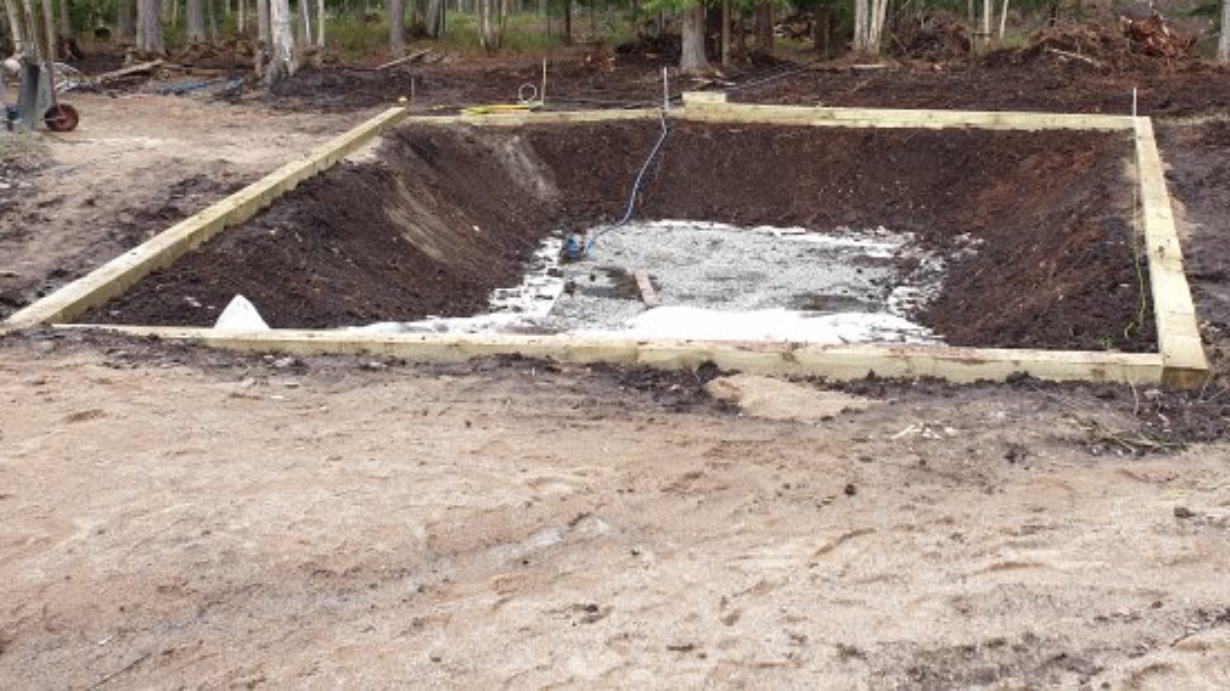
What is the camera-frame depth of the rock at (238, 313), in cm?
625.8
